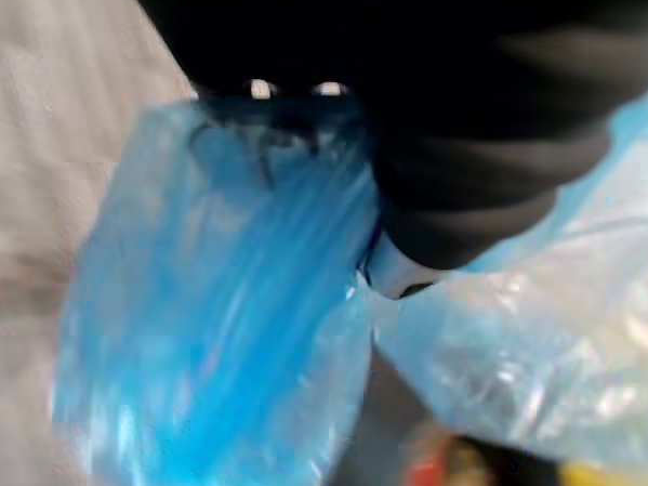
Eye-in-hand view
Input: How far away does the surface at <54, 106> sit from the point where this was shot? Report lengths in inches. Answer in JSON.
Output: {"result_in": 20.1}
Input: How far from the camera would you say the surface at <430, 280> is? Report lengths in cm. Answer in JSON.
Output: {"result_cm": 10.1}
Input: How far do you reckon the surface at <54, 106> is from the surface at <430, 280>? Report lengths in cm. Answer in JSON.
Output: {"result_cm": 63.0}
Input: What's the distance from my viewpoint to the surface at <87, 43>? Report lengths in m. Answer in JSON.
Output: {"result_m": 0.553}
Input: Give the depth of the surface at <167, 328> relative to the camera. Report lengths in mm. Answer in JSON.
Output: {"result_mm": 115}
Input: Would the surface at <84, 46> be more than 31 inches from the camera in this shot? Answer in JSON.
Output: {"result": false}
